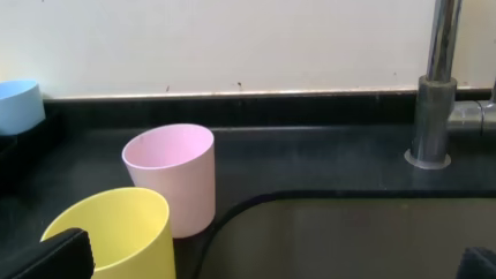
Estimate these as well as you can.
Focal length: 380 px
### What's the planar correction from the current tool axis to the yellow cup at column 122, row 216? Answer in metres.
It's 0.111 metres to the left and 0.108 metres down.

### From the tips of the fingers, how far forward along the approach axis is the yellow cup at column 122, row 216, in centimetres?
Close to 13.5 centimetres.

